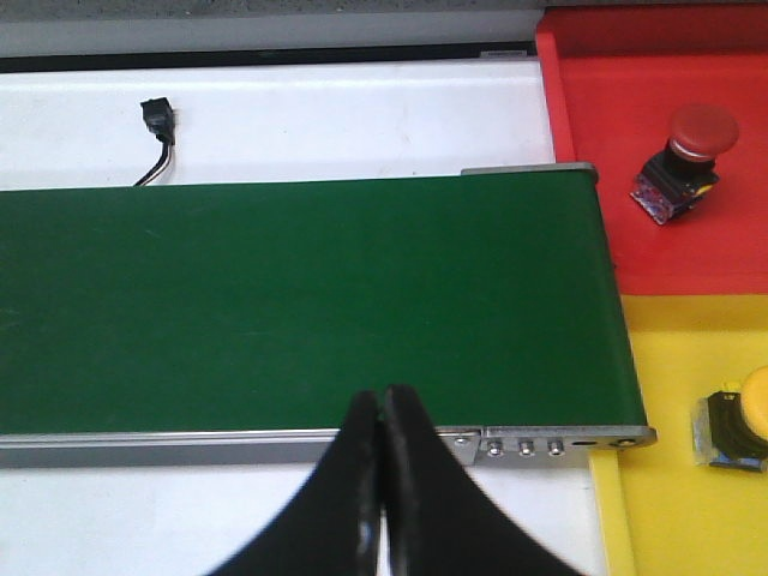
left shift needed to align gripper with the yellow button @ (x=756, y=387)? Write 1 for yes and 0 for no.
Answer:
0
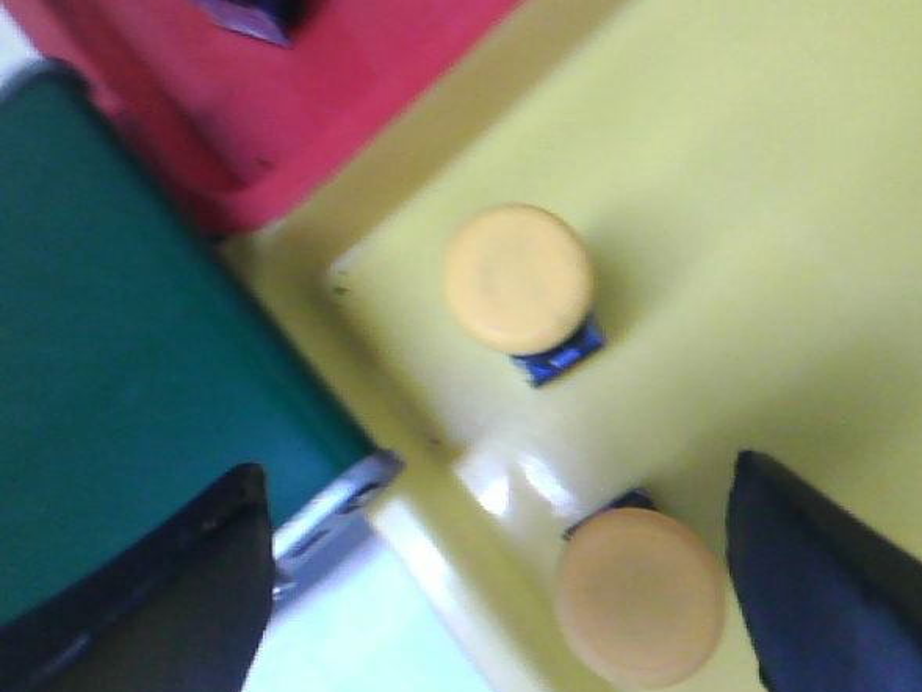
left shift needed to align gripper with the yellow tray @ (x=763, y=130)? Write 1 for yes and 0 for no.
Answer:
0
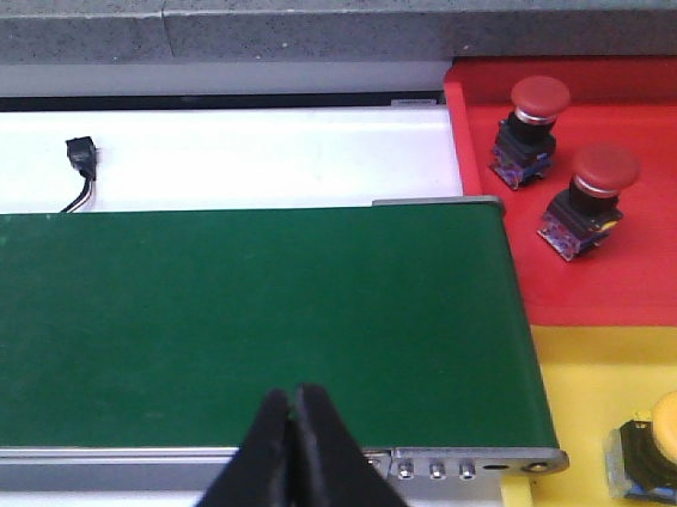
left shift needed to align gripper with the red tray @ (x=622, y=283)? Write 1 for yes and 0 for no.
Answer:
0
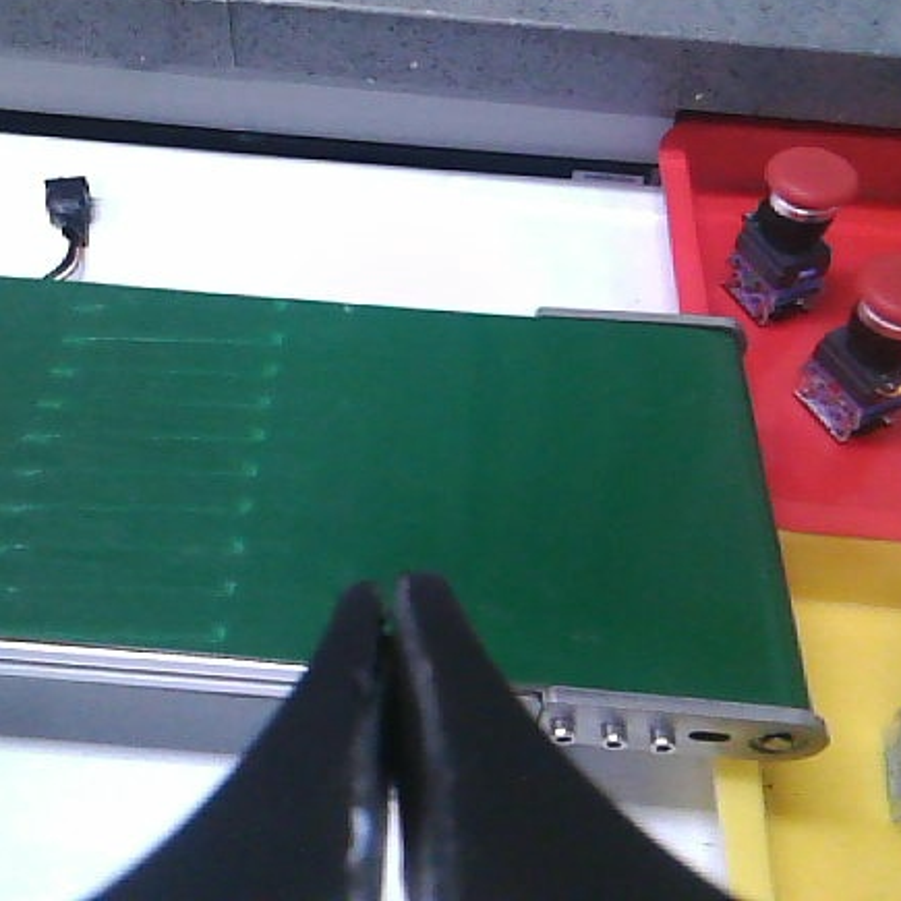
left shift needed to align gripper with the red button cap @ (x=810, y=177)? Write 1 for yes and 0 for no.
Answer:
0
